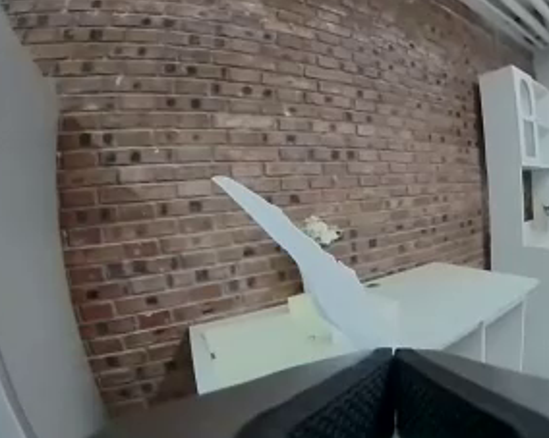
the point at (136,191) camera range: 991 mm.
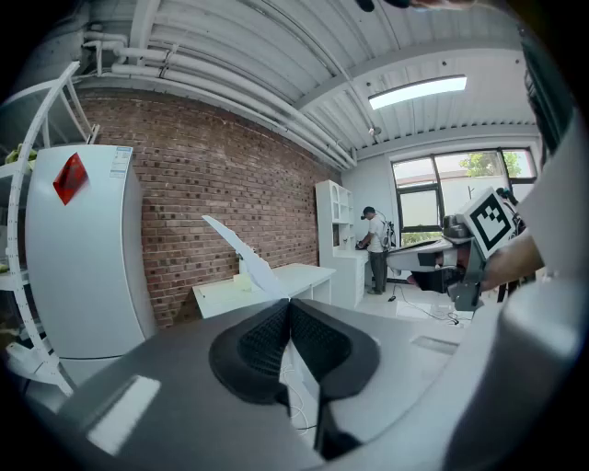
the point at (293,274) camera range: 1324 mm.
